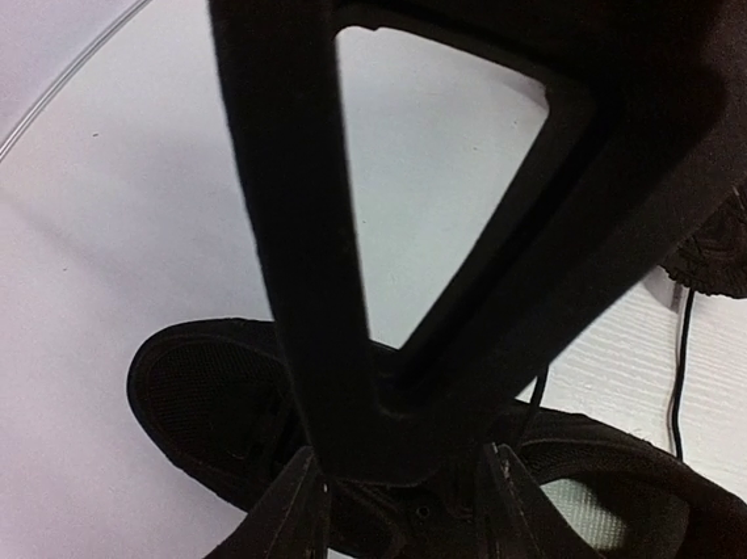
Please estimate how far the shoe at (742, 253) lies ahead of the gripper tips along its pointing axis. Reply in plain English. Counting only the direction the gripper points, the shoe at (742, 253) is ahead of the jaw tips by 4.4 inches.
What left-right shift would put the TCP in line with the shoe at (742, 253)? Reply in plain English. The off-center distance of the shoe at (742, 253) from the gripper centerline is 7.1 inches right.
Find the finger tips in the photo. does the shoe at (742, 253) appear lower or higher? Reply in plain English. The shoe at (742, 253) is higher in the photo.
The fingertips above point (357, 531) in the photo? Yes.
